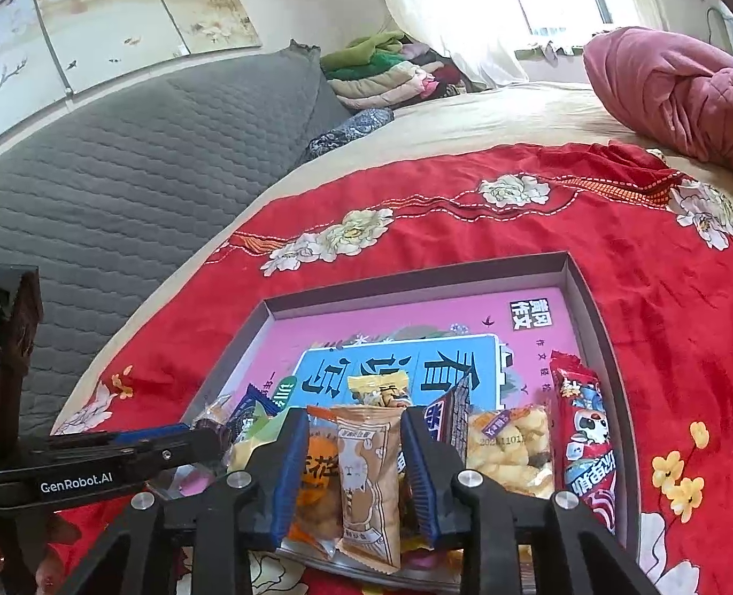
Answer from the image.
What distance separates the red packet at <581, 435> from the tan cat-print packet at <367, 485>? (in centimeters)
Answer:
The distance is about 10.2 centimeters.
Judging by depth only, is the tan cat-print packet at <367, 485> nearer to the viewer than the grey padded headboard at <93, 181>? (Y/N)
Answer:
Y
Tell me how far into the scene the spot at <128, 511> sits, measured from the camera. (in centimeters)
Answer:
Its depth is about 5.1 centimeters.
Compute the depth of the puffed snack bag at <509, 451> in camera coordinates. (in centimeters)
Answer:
Close to 12.6 centimeters.
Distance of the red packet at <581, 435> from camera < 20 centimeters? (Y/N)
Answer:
Y
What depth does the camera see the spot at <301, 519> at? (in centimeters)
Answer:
Its depth is about 13.4 centimeters.
